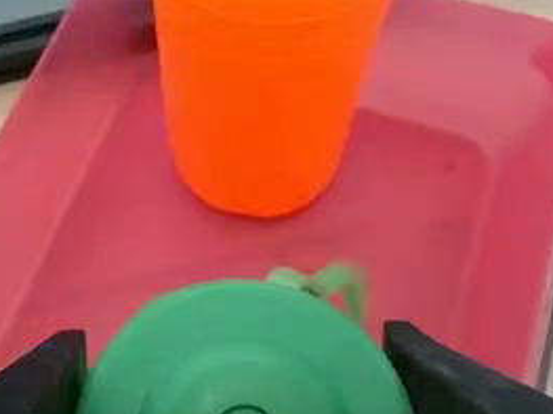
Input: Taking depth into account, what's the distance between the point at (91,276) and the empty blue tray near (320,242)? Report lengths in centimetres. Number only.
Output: No empty blue tray visible.
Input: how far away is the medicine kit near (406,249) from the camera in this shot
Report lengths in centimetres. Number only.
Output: Medicine kit not visible.
Input: In the actual world, the point at (331,129) is how far from the red tray near (36,207)? Report lengths in centimetres. Number only.
Output: 12.5
